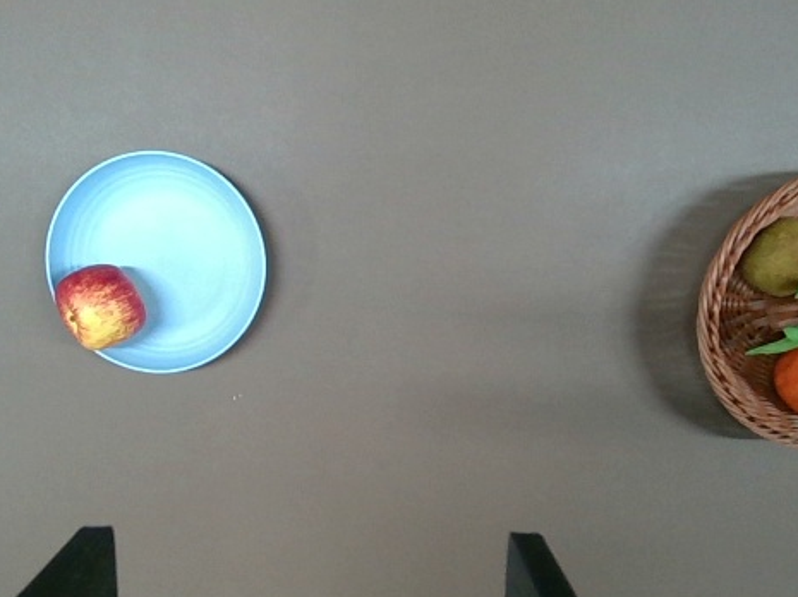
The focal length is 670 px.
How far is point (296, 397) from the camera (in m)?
0.630
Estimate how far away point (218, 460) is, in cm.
64.0
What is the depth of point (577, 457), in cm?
63.4
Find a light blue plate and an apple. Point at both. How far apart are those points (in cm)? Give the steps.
Light blue plate: at (160, 217), depth ≈ 60.4 cm
Apple: at (98, 302), depth ≈ 56.1 cm
Gap in the image plane ≈ 8.9 cm
Depth gap = 60.4 - 56.1 = 4.3 cm
Straight-line distance = sqrt(gap in the image plane^2 + depth gap^2) = sqrt(8.9^2 + 4.3^2) = 9.9 cm
